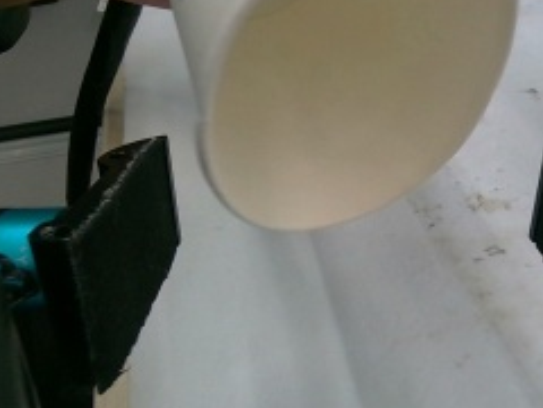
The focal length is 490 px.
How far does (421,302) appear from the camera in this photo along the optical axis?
200 millimetres

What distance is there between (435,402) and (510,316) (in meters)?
0.05

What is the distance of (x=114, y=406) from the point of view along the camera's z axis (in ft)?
0.61

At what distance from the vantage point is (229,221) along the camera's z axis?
0.813 ft

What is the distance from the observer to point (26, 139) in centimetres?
146.7

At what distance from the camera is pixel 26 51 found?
6.026ft

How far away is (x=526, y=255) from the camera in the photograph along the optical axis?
210 millimetres

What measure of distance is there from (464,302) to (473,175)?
82 mm

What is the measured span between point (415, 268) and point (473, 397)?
0.06 m

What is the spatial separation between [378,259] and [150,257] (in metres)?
0.14

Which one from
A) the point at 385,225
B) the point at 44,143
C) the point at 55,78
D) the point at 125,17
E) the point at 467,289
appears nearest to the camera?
the point at 467,289

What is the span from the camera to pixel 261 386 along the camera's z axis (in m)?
0.18

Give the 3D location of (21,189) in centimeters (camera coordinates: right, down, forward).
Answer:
(-63.9, -3.9, 131.9)

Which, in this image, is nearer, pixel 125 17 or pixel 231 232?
pixel 231 232

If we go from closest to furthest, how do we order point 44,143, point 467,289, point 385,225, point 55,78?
point 467,289
point 385,225
point 44,143
point 55,78

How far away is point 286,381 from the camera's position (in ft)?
0.60

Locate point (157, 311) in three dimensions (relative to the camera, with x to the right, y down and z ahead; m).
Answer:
(-0.048, 0.045, 0.214)

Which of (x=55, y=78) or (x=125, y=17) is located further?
(x=55, y=78)

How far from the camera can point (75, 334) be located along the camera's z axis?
0.08 m

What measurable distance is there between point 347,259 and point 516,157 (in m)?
0.12

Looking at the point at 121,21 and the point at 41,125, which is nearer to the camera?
the point at 121,21

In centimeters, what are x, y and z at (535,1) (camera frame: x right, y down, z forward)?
(22.7, -17.5, 39.9)

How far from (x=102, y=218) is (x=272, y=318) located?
13.2 cm
